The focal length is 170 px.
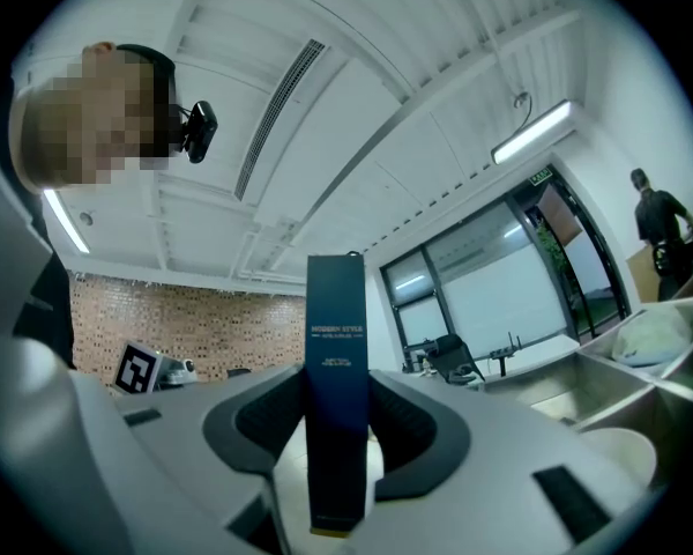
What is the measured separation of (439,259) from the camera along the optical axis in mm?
2924

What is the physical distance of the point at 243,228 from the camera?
2217 mm

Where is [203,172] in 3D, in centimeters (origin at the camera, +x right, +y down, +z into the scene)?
(-145.7, -109.1, 131.8)

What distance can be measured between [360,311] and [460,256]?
3.214m

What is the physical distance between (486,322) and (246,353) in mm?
4037

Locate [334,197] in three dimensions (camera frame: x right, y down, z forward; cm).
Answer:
(-13.2, -91.0, 186.7)

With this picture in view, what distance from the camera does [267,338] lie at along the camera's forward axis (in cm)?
309.6

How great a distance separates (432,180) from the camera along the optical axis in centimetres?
213.8

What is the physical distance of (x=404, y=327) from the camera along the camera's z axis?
10.517ft

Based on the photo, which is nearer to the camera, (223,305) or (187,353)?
(187,353)

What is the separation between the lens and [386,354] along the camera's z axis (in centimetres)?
298.1

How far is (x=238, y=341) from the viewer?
106.81 inches

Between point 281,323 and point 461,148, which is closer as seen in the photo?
point 461,148

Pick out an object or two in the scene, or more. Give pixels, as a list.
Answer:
- slim dark blue box (337, 332)

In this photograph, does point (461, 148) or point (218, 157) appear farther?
point (461, 148)

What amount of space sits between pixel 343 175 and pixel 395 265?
2.298 meters

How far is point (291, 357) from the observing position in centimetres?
323.0

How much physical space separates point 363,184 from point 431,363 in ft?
7.140
